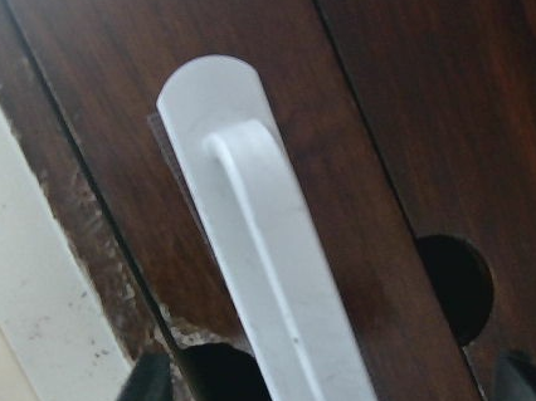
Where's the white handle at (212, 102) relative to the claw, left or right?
Left
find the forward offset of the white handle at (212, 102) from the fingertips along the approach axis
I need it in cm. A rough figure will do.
2 cm
